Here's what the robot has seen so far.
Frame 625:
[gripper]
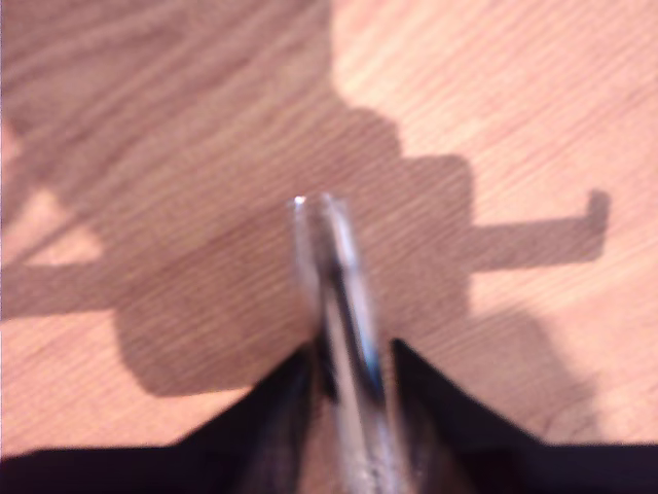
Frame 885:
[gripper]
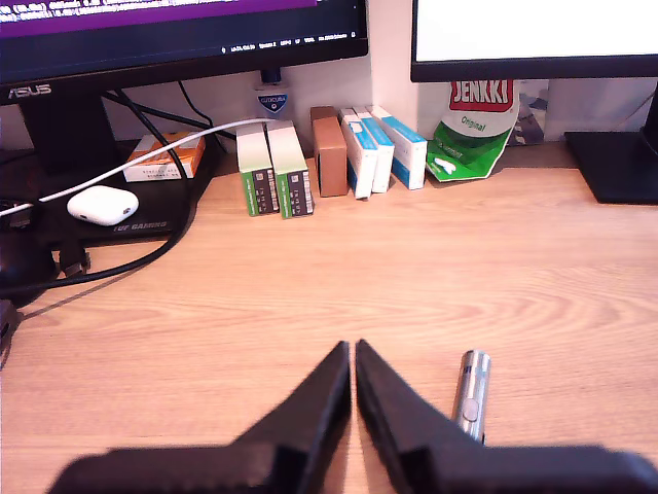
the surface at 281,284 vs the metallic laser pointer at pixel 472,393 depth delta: 10.8 cm
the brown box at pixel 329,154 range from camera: 46.5 cm
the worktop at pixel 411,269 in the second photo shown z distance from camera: 37.4 cm
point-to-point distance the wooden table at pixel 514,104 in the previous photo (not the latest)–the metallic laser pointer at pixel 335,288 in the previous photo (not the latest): 6.9 cm
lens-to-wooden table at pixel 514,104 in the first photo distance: 12.6 cm
